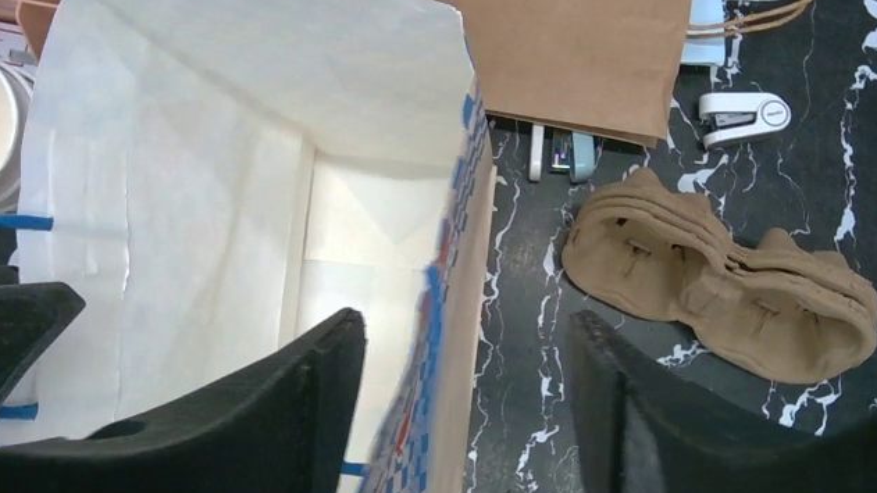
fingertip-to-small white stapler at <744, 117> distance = 40 centimeters
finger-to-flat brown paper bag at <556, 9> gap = 38 centimeters
